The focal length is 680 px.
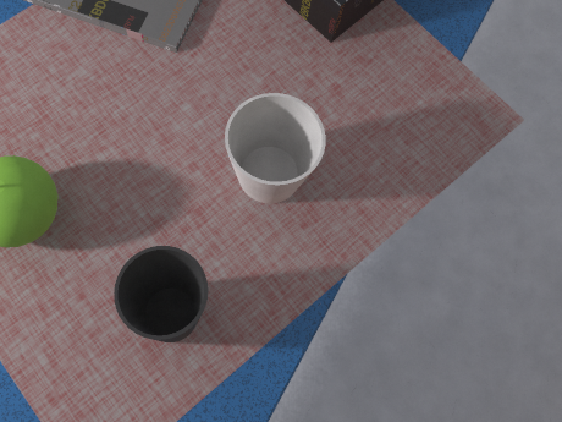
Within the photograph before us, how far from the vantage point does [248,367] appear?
603 millimetres

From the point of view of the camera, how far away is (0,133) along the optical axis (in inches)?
25.66

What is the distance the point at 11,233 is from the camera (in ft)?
1.85

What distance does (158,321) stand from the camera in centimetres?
60.4

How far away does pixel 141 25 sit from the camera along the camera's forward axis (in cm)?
68.8

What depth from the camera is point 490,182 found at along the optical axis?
152.4 cm

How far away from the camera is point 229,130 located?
579 millimetres

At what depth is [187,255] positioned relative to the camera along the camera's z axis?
529 millimetres
